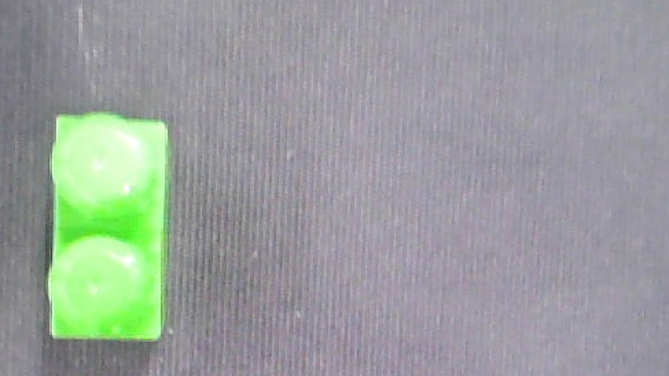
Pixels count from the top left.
Measured across, the bright green plastic block comes to 31 millimetres.
The length of the bright green plastic block is about 61 millimetres.
